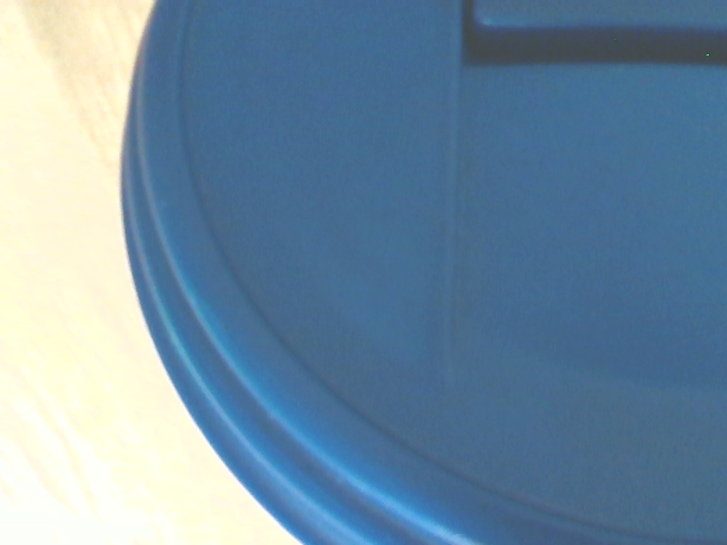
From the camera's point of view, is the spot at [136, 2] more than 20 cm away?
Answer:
yes
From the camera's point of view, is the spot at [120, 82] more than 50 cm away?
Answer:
no
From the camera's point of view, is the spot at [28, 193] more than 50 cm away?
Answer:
no
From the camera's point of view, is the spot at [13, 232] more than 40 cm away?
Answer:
no
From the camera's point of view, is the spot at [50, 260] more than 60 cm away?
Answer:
no
